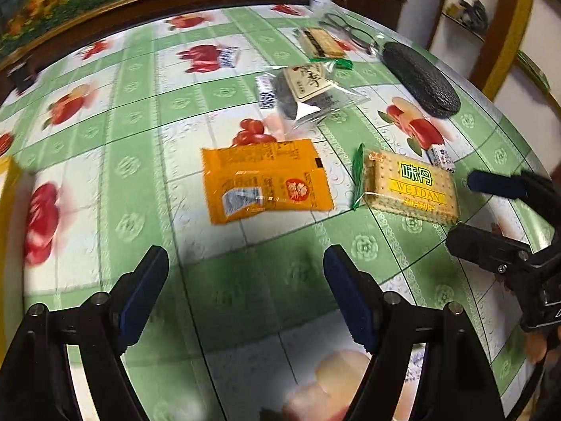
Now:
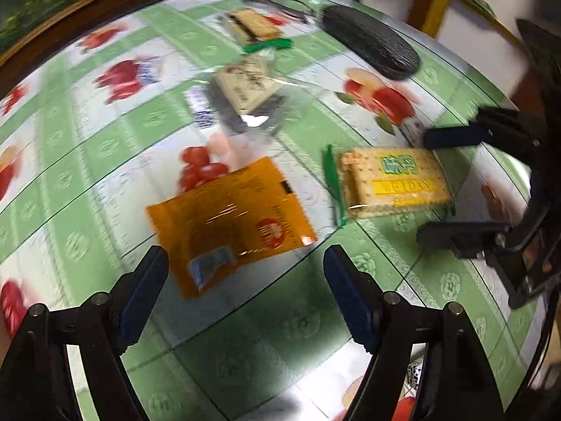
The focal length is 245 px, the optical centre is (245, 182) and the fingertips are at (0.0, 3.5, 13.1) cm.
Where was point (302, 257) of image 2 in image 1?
[317, 220]
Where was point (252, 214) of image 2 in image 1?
[285, 173]
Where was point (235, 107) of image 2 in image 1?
[294, 95]
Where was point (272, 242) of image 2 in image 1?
[296, 197]
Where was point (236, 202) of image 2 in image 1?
[276, 162]
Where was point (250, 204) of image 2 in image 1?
[286, 166]
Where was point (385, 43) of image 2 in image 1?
[431, 82]
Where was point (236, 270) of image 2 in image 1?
[261, 212]
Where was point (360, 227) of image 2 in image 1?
[372, 214]
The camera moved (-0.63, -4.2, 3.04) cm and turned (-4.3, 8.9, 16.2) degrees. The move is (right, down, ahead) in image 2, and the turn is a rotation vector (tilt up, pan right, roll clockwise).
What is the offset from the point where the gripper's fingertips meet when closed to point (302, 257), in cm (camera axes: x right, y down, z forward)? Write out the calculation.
Match in image 1: (317, 220)
Lens distortion: small
With the camera's turn undone = (317, 220) rotated by (4.3, -8.9, -16.2) degrees = (282, 185)
Shift in y = 185 - 257 = -72 px
Pixels from centre = 185 - 182 = 3 px
Depth = (focal length × move down - pixels from centre × move ahead) / shift = (245 × (-4.2) - 3 × 3.04) / (-72) = (-1029 - 9.12) / (-72) = -1038.12 / (-72) = 14.4 cm
Right of the camera ≈ 3.6 cm
Down from the camera ≈ 4.6 cm
From the fingertips = (right, down, depth) - fingertips = (3.6, 4.6, 14.4) - (0.0, 3.5, 13.1) = (3.6, 1.1, 1.3) cm
Between the fingers? maybe
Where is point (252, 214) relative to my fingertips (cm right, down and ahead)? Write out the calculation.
Match in image 1: (285, 173)
Lens distortion: small
With the camera's turn undone = (285, 173) rotated by (4.3, -8.9, -16.2) degrees = (241, 149)
Shift in y = 149 - 214 = -65 px
Pixels from centre = 149 - 182 = -33 px
Depth = (focal length × move down - pixels from centre × move ahead) / shift = (245 × (-4.2) - (-33) × 3.04) / (-65) = (-1029 - (-100.32)) / (-65) = -928.68 / (-65) = 14.3 cm
Right of the camera = (x - centre x) × depth / focal length = (252 - 245) × 14.3 / 245 = 0.4 cm
Down from the camera = (y - centre y) × depth / focal length = (214 - 182) × 14.3 / 245 = 1.9 cm
From the fingertips = (right, down, depth) - fingertips = (0.4, 1.9, 14.3) - (0.0, 3.5, 13.1) = (0.4, -1.6, 1.2) cm
Between the fingers? no
